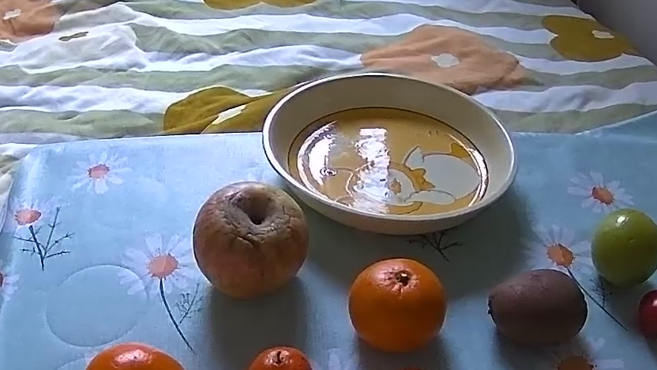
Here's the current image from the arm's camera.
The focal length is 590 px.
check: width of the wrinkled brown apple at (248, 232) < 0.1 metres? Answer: yes
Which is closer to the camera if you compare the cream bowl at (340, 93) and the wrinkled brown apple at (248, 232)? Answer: the wrinkled brown apple
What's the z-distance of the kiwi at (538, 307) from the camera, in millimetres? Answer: 329 millimetres
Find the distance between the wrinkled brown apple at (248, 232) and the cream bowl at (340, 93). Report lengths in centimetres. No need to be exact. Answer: 23 centimetres
